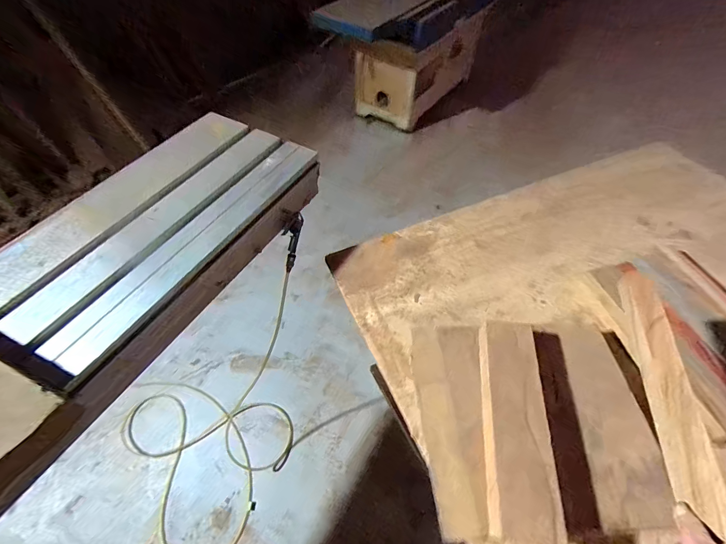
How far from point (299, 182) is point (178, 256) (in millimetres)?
340

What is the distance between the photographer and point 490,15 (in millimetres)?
2303

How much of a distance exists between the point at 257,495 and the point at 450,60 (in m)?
2.730

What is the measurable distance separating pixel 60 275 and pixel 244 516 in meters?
0.959

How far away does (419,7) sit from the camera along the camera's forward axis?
1955mm

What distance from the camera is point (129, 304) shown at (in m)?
0.628

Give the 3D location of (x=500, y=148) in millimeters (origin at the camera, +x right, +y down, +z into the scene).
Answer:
(888, -800, 2250)

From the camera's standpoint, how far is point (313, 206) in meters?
1.875

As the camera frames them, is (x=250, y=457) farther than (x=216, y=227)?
Yes

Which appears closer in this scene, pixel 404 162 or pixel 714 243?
pixel 714 243

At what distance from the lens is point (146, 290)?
661mm

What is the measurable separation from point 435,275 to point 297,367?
839mm

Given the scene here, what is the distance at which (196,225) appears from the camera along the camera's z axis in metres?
0.704

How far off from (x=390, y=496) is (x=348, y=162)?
163.8cm

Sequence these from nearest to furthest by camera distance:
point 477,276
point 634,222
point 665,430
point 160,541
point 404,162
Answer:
point 665,430, point 477,276, point 634,222, point 160,541, point 404,162

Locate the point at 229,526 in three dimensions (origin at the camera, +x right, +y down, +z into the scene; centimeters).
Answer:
(-43.6, 83.0, 113.4)

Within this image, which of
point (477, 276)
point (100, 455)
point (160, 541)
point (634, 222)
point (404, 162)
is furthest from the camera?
point (404, 162)

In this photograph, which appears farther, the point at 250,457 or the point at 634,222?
the point at 250,457

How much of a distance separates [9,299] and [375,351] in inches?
27.68

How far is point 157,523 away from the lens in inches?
45.16

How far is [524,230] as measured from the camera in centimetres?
93.8

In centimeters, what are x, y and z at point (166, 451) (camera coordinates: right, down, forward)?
(-71.3, 65.0, 126.1)

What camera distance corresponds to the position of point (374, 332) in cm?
76.8
